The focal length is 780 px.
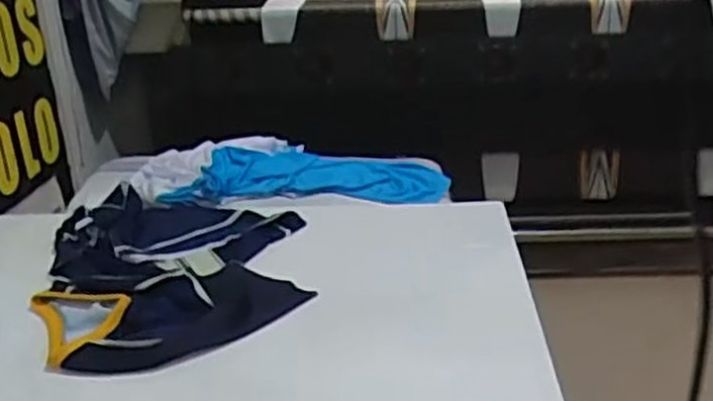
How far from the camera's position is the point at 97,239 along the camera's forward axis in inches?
55.31

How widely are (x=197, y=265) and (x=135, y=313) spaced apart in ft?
0.534

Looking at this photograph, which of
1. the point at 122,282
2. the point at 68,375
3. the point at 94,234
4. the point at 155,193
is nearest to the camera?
the point at 68,375

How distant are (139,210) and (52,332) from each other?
40.0cm

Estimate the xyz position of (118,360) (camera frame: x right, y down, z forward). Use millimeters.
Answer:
(-316, 213, 1058)

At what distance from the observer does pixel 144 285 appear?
1.205 meters

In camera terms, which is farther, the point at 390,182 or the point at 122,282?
the point at 390,182

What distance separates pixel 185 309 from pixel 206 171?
0.578 m

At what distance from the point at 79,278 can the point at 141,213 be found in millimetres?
252

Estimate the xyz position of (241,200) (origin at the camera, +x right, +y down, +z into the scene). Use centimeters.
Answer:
(-24.2, 0.0, 165.7)

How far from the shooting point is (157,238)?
1393 millimetres

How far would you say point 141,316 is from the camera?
1128 mm

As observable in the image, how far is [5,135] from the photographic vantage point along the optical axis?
2.630 m

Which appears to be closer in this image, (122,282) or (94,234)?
(122,282)

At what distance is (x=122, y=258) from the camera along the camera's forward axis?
4.343ft

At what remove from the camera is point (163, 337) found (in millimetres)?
1095

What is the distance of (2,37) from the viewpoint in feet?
8.681

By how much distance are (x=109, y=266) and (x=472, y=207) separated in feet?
2.142

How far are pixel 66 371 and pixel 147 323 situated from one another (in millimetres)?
123

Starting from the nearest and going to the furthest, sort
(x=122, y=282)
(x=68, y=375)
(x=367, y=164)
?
(x=68, y=375) → (x=122, y=282) → (x=367, y=164)

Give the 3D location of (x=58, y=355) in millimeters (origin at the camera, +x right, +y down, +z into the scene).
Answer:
(-394, 207, 1061)

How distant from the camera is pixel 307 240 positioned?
1.409 meters

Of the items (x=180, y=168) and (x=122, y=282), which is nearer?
(x=122, y=282)
